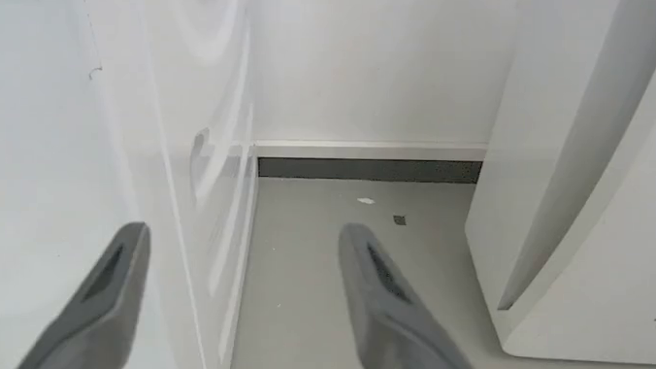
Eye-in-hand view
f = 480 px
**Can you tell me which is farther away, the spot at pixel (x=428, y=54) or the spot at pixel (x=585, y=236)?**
the spot at pixel (x=428, y=54)

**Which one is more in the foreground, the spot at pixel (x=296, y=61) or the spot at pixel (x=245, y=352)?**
the spot at pixel (x=245, y=352)

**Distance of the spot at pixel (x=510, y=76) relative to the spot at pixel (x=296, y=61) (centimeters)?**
roughly 29.1 cm

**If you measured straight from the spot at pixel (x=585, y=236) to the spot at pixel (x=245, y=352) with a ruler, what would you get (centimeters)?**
roughly 36.1 cm

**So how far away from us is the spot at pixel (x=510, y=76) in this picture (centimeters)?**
roughly 55.2 cm

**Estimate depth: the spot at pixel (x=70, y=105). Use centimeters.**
roughly 17.1 cm

